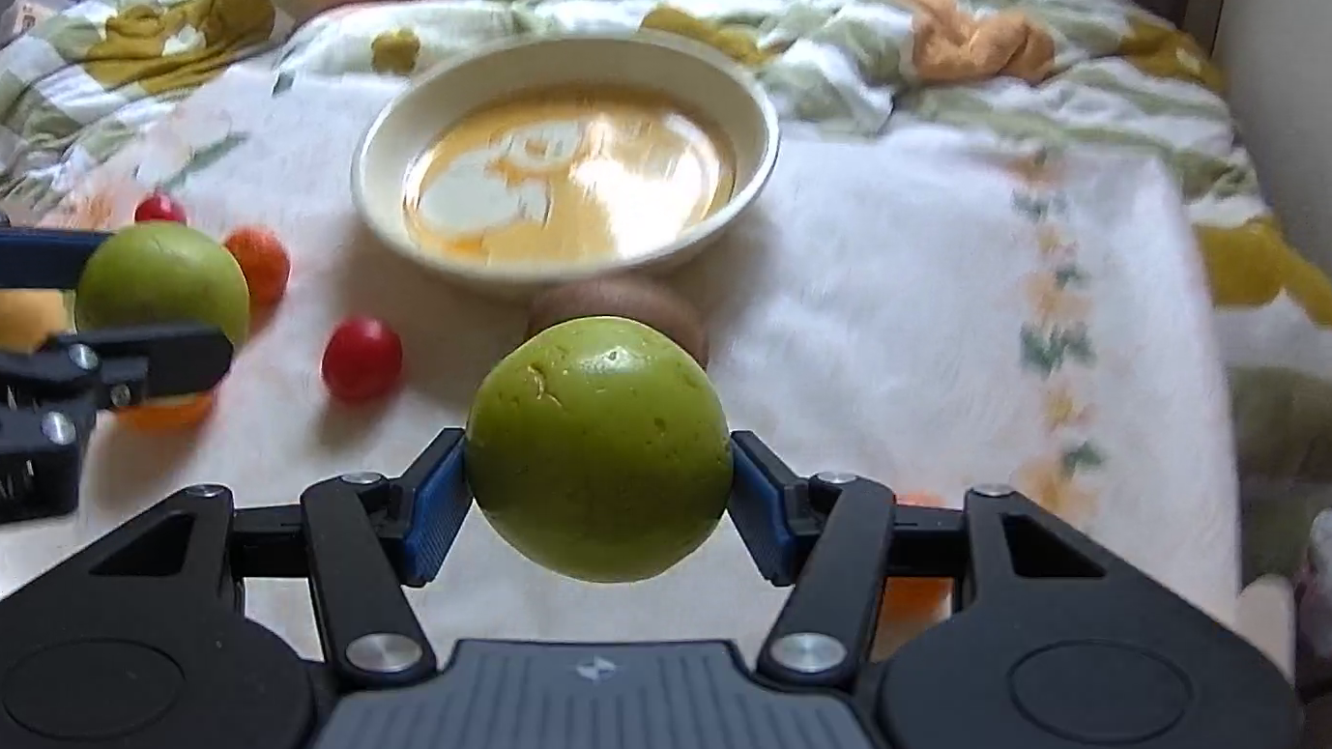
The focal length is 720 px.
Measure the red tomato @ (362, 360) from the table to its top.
0.022 m

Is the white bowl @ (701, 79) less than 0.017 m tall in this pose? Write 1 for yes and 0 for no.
0

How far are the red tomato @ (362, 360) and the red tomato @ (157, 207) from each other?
0.173 m

